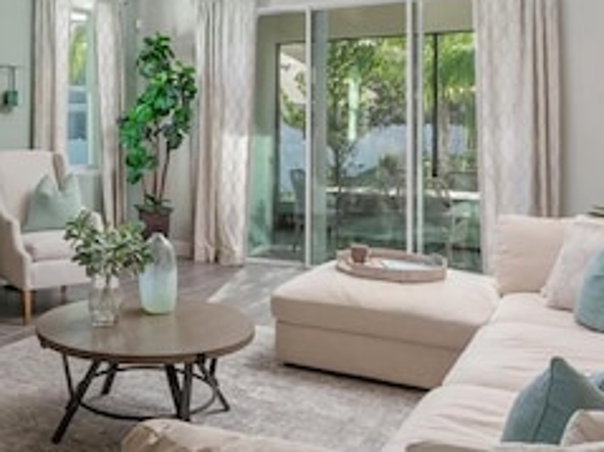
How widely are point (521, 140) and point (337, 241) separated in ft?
5.88

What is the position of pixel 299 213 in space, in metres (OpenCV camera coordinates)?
(-0.07, -0.13, 6.95)

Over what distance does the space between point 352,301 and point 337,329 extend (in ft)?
0.55

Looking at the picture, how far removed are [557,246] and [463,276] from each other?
0.51m

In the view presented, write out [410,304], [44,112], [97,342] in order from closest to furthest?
[97,342], [410,304], [44,112]

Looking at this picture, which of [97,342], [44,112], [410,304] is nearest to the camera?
[97,342]

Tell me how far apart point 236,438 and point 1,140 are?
4931 millimetres

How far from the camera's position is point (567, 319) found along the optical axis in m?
3.68

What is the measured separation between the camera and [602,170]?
5910mm

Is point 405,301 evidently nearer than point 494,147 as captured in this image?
Yes

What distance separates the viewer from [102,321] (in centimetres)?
311

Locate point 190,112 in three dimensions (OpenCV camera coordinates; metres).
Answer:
(-1.03, -1.05, 6.73)

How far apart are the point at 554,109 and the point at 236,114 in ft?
8.27

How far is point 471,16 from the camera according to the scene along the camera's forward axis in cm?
612

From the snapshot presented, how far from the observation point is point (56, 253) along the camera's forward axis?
4.87m

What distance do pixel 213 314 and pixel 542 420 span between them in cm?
195

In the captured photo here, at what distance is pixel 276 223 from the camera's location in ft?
23.2

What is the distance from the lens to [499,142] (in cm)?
602

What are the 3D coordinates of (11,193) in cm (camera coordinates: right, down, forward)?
(-207, -22, 501)

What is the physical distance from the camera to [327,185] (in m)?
6.84

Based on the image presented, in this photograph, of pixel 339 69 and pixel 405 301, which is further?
pixel 339 69

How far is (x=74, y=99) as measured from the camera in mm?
6315
